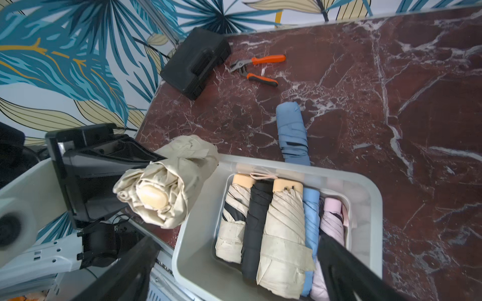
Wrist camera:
**Question:** The storage box located at <370, 197> or the table located at <391, 103>, which one's closer?
A) the storage box B) the table
**Answer:** A)

**Question:** Please work out how wide the black case located at <195, 62> is.
A) 139 millimetres B) 82 millimetres C) 394 millimetres D) 234 millimetres
**Answer:** D)

**Question:** what is distance between the black case located at <195, 62> and the storage box located at <370, 197>
A) 361 millimetres B) 596 millimetres
**Answer:** B)

